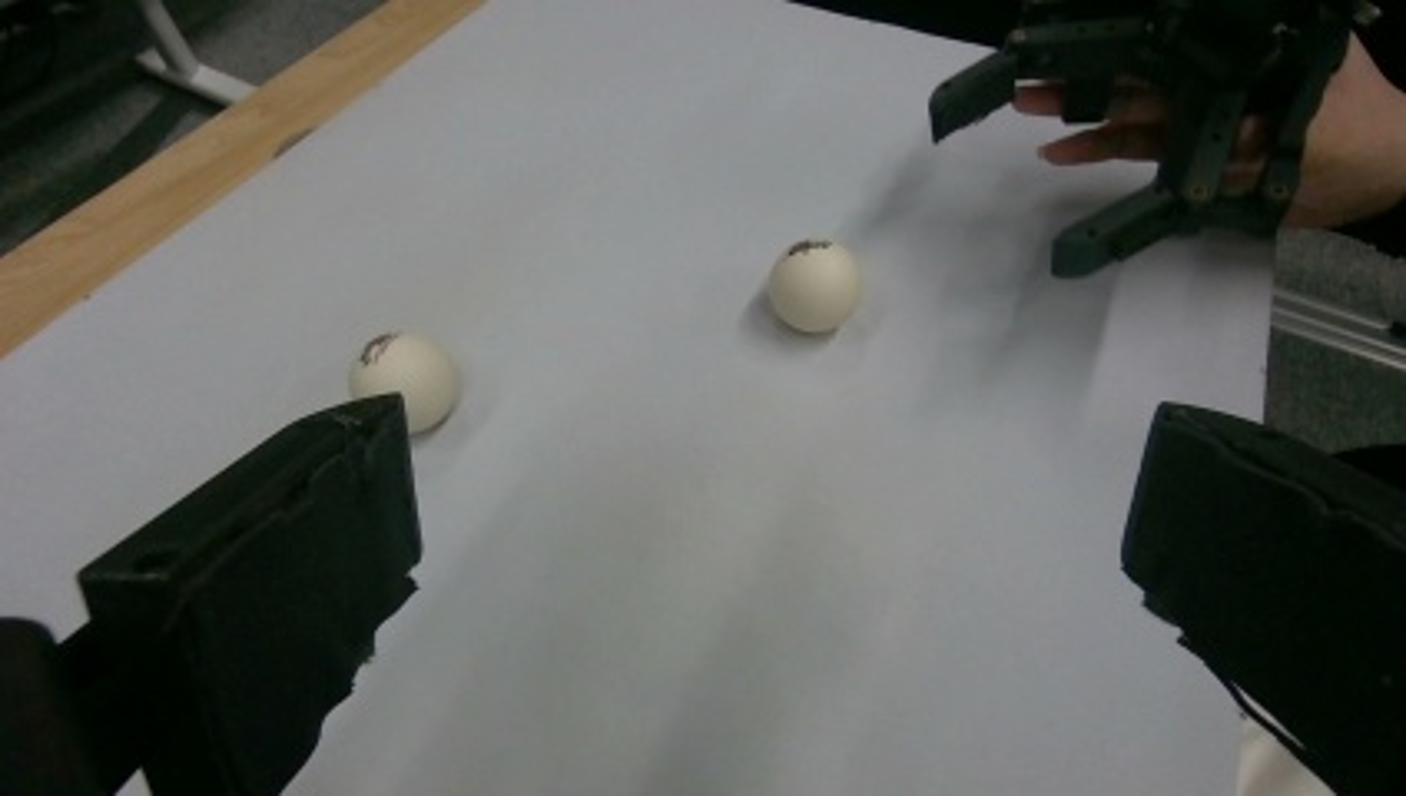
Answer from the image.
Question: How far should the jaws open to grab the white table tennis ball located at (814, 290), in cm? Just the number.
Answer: 3.9

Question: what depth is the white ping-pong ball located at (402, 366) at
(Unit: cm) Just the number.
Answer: 27.0

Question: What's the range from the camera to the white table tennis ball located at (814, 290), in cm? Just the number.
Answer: 29.8

